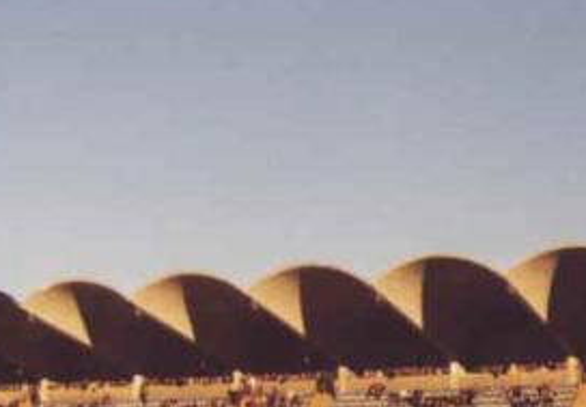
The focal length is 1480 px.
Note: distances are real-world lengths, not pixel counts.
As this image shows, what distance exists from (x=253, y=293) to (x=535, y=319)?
11523 millimetres

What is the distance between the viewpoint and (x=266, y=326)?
64572 mm

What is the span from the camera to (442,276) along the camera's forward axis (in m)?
57.7

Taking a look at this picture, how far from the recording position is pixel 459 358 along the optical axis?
63253mm

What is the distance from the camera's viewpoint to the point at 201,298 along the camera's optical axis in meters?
64.0

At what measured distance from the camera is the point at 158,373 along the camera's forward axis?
70.8 m

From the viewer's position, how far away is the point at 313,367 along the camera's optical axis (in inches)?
2685

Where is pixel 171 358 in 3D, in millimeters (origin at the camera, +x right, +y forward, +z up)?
(-5695, 69210, -7262)

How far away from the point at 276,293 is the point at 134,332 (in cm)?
956

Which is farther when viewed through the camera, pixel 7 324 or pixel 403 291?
pixel 7 324

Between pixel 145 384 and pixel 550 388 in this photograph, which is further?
pixel 145 384

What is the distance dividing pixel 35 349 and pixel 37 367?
6.07 ft

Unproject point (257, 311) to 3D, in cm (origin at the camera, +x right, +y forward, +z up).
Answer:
(-152, 6313, -459)

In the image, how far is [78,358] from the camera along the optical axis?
71.5 meters

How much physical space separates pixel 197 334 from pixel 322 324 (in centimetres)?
609

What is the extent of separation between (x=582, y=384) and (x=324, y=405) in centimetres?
1103

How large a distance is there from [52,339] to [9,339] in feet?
7.46

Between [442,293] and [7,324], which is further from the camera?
[7,324]

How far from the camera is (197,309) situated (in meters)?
64.6

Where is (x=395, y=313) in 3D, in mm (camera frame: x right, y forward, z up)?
(4134, 60170, -4450)

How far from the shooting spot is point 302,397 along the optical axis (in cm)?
6422
